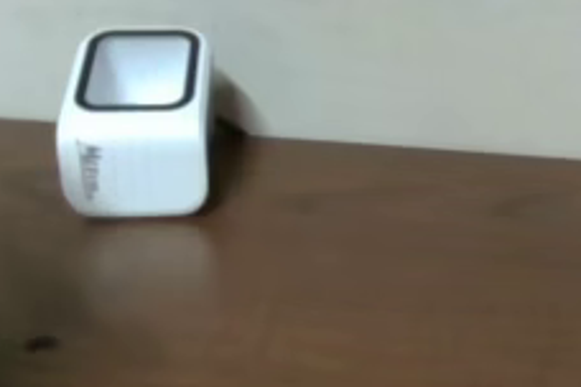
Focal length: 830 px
distance camera to the white barcode scanner: 47.8 cm
the white barcode scanner est. width: 8.7 cm
